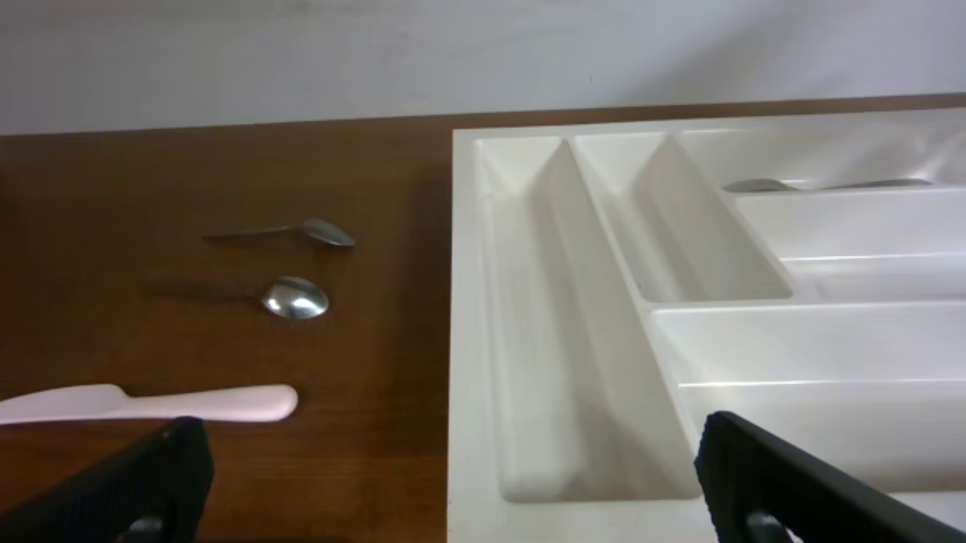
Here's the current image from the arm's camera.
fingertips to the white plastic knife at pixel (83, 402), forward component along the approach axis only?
The white plastic knife at pixel (83, 402) is 145 millimeters ahead.
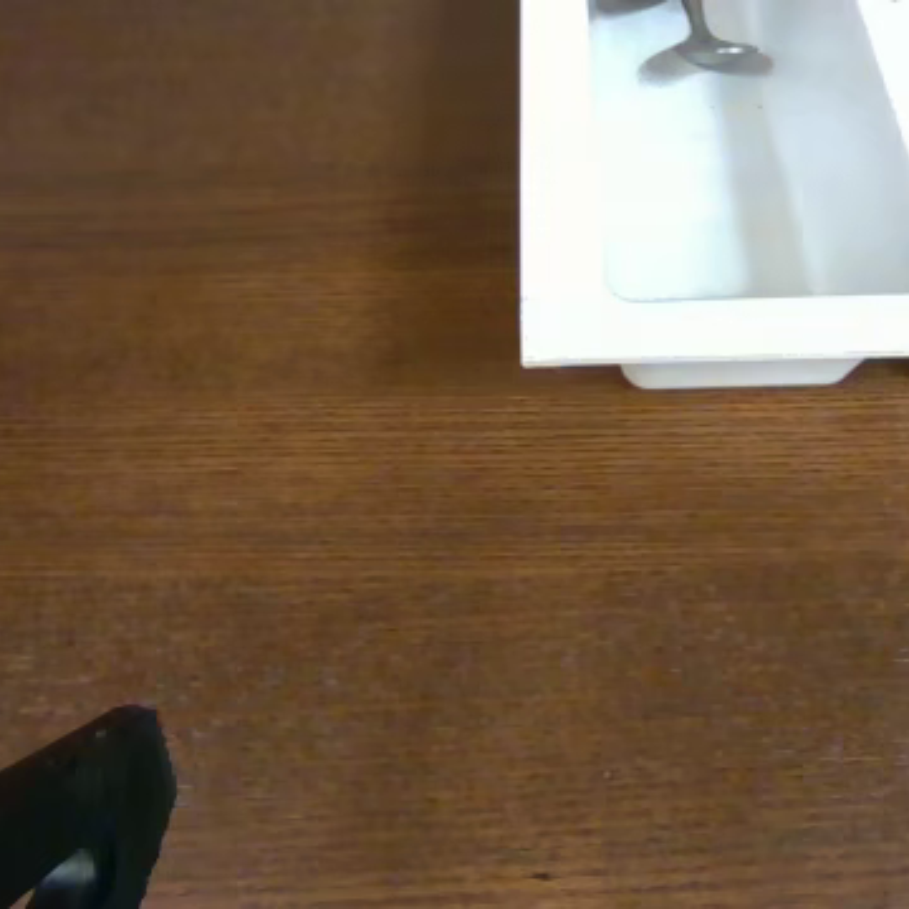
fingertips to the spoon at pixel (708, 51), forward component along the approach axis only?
The spoon at pixel (708, 51) is 239 millimeters ahead.
